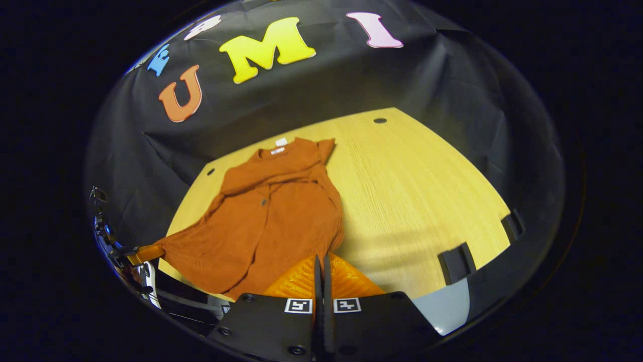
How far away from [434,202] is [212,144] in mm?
951

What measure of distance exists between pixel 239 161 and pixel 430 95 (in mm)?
1018

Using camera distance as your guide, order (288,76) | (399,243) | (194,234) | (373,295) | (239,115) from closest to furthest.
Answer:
(373,295)
(399,243)
(194,234)
(288,76)
(239,115)

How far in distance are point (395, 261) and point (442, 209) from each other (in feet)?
0.519

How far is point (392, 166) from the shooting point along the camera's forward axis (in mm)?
389

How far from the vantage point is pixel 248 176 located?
0.468 metres

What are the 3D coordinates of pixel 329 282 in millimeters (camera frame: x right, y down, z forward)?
(5, 73, 89)

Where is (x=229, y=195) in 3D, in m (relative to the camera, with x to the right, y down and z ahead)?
(-0.297, 0.037, 0.455)

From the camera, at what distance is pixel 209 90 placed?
0.453 m

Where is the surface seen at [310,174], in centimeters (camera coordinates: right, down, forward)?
(-3.0, -3.1, 42.2)

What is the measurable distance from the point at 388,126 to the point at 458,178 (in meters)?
0.351

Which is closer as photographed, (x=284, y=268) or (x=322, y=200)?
(x=284, y=268)

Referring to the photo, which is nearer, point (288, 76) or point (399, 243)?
point (399, 243)

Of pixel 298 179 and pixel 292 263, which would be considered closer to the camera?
pixel 292 263

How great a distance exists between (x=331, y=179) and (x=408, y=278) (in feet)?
1.030

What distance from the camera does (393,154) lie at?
1.387ft

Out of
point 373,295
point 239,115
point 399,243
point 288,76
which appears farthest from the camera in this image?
point 239,115

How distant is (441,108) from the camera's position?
605 mm

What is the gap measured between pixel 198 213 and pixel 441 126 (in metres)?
1.299

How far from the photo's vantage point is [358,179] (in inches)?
15.35

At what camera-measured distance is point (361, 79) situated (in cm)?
52.4

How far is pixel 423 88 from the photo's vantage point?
538 millimetres

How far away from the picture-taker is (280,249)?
0.285m
